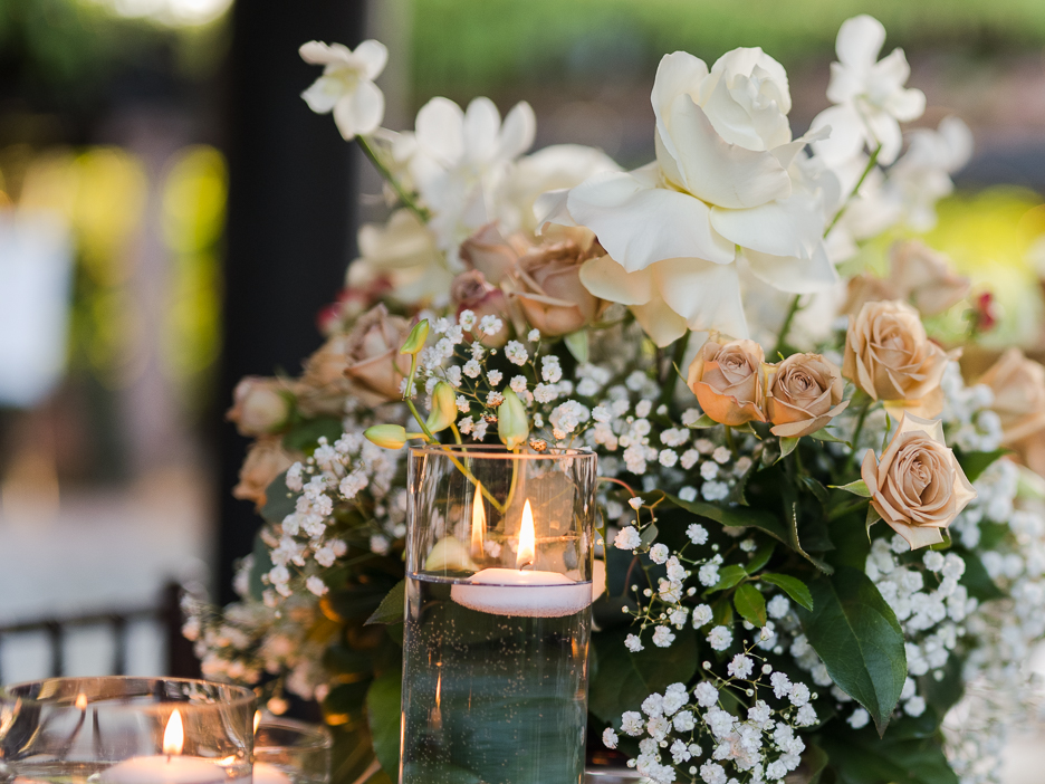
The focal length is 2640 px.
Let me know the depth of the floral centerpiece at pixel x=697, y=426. 42.4in from the camera.
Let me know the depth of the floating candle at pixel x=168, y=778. 38.2in from the camera.
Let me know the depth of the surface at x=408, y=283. 47.0in from the camera.
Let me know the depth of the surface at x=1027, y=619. 46.2in from the camera.
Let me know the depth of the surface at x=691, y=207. 40.9in from the camera.
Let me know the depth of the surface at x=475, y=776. 38.6in from the camera.
